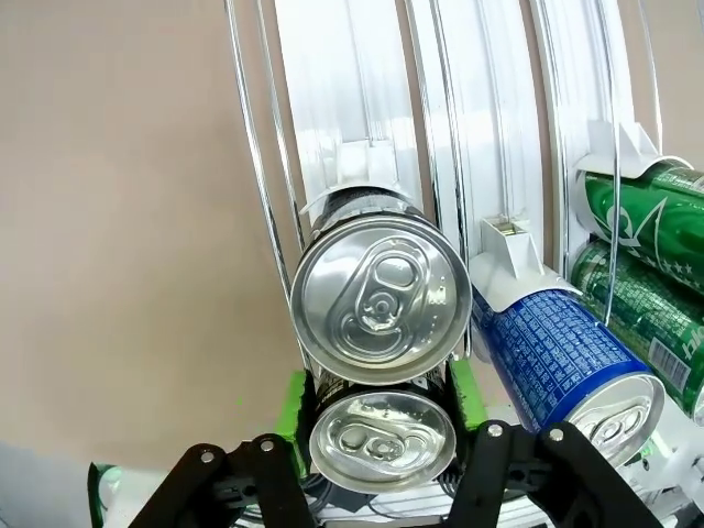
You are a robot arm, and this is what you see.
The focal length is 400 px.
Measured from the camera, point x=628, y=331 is 16.6cm away.
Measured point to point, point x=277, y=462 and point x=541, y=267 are 15.1cm apart.
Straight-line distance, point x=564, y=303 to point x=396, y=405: 9.0cm.
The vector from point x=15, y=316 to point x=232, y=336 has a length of 21.1cm.
